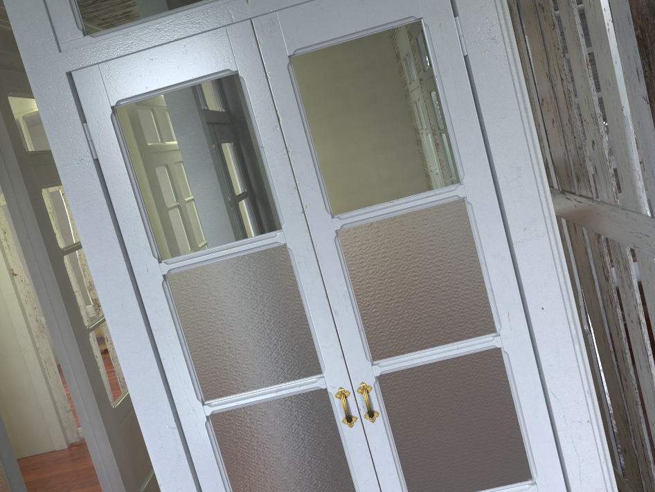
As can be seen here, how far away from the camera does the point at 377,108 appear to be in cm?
162

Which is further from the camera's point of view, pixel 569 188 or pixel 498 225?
pixel 569 188

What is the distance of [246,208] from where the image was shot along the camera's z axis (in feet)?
5.55

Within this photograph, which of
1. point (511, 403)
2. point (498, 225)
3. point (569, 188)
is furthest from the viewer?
point (569, 188)

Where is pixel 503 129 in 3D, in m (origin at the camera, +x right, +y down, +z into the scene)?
(0.46, -0.31, 1.59)

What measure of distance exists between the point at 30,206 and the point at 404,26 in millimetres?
2155

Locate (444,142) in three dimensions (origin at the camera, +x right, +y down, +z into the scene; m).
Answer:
(0.31, -0.28, 1.63)

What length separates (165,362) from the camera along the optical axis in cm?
177

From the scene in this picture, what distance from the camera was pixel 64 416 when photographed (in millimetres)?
4962

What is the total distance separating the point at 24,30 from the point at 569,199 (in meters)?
1.89

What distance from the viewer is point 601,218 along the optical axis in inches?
79.5

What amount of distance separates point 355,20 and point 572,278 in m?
1.55

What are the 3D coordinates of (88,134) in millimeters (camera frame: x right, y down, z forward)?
(-654, -307, 1661)

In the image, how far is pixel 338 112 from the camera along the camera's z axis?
5.35 feet

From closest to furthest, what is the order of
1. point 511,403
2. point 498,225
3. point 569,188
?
point 498,225, point 511,403, point 569,188

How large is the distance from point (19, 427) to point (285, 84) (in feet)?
14.8

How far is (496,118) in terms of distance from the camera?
1588 millimetres

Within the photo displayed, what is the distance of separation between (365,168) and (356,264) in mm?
266

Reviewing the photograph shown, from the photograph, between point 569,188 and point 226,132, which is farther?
point 569,188

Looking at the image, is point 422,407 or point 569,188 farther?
point 569,188

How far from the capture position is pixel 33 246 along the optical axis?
9.74 ft

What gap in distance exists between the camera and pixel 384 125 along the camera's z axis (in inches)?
64.2

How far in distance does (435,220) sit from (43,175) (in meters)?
2.35
